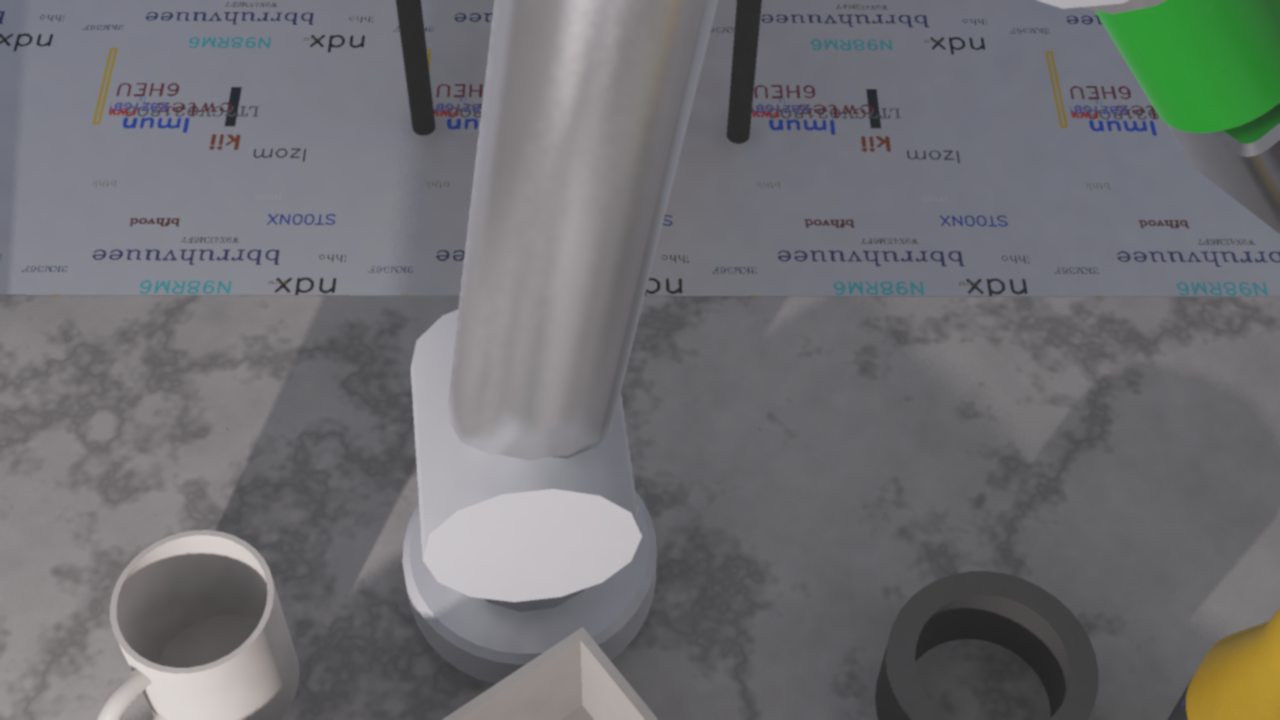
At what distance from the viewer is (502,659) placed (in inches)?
35.07

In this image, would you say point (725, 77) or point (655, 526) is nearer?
point (655, 526)

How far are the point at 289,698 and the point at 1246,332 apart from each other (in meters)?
0.591

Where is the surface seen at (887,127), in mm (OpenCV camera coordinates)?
(301, -282, 2161)

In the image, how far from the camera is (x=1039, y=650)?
910 millimetres

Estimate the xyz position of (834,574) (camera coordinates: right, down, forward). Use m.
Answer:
(0.105, 0.116, 0.958)

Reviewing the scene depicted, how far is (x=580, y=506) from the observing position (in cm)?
79.6

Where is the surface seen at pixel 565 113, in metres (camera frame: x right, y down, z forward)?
(-0.026, -0.086, 0.620)

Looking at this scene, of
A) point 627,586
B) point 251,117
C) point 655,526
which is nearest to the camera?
point 627,586

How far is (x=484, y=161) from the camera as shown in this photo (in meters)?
0.672

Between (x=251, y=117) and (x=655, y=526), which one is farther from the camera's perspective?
(x=251, y=117)

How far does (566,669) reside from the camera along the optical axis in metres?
0.864

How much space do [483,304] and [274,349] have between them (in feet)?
1.156

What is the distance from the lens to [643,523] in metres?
0.935

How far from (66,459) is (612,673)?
35.7 cm

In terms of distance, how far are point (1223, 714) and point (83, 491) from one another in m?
0.605

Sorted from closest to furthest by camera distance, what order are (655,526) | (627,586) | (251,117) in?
1. (627,586)
2. (655,526)
3. (251,117)

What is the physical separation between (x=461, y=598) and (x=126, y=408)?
0.813ft

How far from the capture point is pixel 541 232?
67.1 centimetres

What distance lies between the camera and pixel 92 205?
2071 mm

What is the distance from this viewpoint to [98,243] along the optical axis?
6.685 ft

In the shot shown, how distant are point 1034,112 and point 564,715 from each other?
4.793ft
